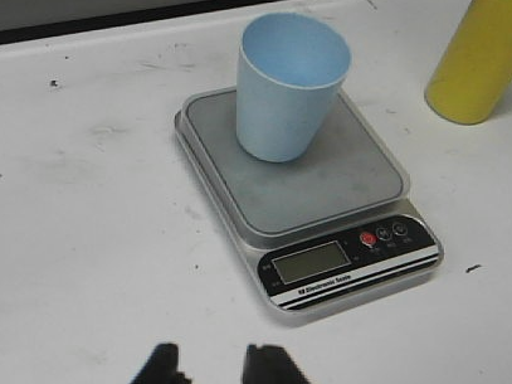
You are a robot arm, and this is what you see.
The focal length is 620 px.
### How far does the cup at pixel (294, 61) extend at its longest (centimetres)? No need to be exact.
10cm

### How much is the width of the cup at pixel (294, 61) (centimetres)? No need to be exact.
7cm

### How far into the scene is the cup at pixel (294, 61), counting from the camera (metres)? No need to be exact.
0.45m

